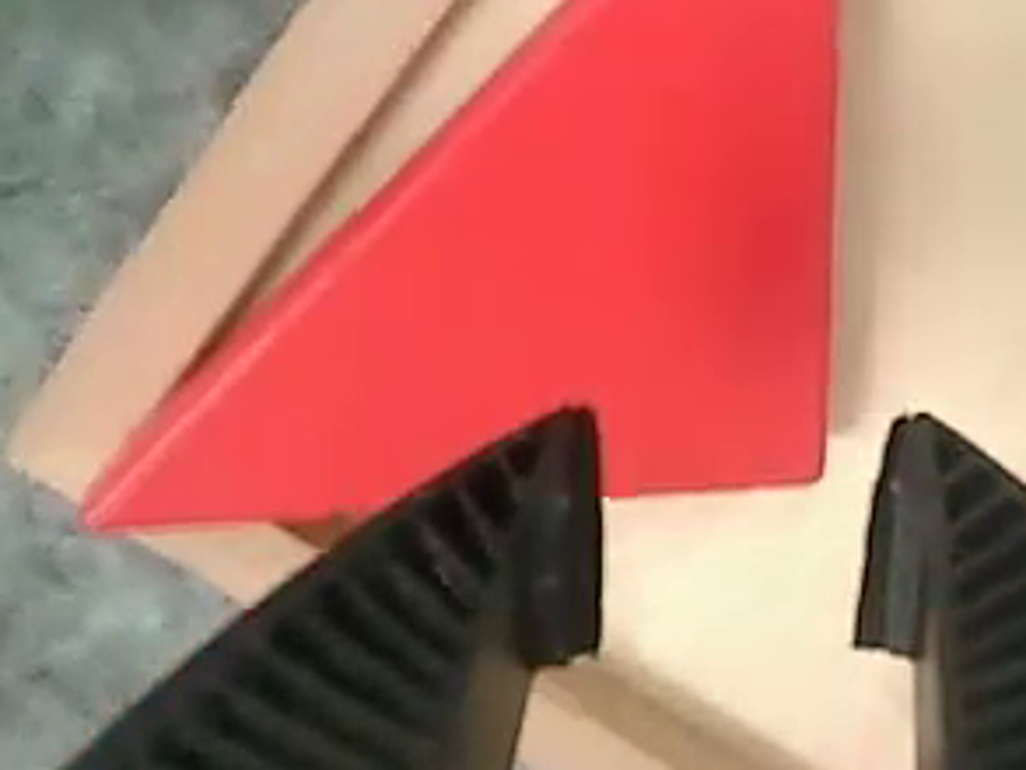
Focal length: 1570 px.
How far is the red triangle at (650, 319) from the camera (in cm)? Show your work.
Actual size ≈ 5.2 cm
Edge pixels: (449, 120), (813, 479)
Size in pixels = √((813 - 449)² + (479 - 120)²) = 511 px
Depth = focal length × actual size / size in pixels = 1570 × 5.2 / 511 = 16.0 cm
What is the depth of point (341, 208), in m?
0.156
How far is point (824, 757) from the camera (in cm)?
17.7
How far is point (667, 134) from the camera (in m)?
0.147
